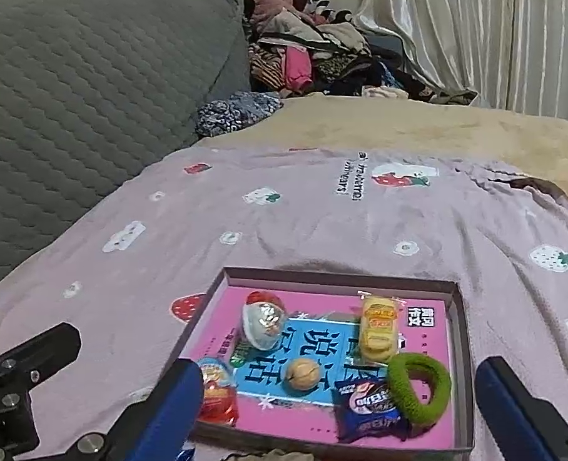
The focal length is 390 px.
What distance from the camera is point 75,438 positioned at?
314 millimetres

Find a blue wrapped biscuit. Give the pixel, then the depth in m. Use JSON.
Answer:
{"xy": [368, 405], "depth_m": 0.308}

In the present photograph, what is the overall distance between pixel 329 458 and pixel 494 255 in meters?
0.374

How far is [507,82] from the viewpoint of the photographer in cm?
212.5

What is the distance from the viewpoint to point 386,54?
2018 mm

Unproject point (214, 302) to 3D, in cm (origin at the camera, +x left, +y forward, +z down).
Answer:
(9.0, 48.4, 9.1)

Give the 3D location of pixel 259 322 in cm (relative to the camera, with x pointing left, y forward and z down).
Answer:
(2.7, 39.8, 9.6)

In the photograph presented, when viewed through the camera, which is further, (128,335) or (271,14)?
(271,14)

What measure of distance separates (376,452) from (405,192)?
0.512m

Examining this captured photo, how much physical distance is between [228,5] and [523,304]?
5.527ft

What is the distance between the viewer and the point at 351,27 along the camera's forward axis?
1.925m

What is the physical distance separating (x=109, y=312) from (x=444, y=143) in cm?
91.3

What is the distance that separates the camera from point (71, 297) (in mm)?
517

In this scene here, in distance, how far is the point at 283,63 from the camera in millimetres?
1703

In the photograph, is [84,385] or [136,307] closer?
[84,385]

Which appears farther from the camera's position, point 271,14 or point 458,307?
point 271,14

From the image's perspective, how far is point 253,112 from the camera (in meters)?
1.324

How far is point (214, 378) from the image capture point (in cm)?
33.2

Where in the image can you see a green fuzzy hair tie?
(420, 386)
